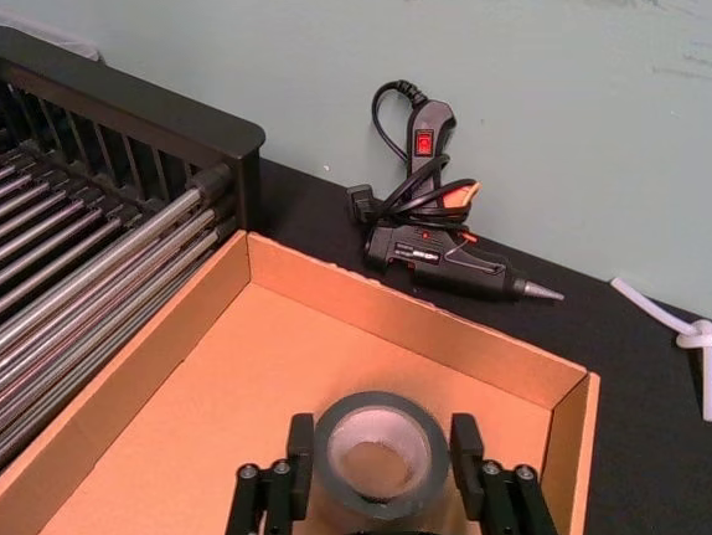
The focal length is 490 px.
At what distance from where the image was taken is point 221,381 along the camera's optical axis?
0.830 ft

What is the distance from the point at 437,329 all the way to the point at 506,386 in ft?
0.165

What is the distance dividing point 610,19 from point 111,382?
283mm

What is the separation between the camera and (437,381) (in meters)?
0.264

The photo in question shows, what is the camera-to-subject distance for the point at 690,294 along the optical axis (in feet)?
1.005

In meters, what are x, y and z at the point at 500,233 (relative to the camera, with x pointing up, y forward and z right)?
(0.023, 0.342, 0.102)

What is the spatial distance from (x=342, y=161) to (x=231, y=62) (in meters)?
0.105

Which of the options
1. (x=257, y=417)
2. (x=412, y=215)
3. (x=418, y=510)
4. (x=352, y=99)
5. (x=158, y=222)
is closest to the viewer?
(x=418, y=510)

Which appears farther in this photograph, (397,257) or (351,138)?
(351,138)

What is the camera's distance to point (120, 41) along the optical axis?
393 millimetres

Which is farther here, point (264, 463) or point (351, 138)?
point (351, 138)

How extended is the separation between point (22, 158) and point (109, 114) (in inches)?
4.72

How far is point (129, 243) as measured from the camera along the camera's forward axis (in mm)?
210

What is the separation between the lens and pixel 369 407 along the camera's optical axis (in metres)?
0.220

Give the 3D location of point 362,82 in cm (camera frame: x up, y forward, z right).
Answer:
(11.8, 31.6, 0.5)

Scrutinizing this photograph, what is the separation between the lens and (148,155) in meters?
0.295

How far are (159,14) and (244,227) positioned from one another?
0.197m

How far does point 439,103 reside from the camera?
0.936ft

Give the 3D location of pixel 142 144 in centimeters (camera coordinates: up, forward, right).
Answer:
(7.2, 28.9, -12.5)

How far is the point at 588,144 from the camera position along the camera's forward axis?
274mm

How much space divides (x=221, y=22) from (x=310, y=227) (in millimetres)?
151

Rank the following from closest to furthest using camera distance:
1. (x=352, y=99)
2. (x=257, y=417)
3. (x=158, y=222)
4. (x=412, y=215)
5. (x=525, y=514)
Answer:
1. (x=525, y=514)
2. (x=158, y=222)
3. (x=257, y=417)
4. (x=412, y=215)
5. (x=352, y=99)

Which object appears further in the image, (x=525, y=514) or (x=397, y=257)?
(x=397, y=257)
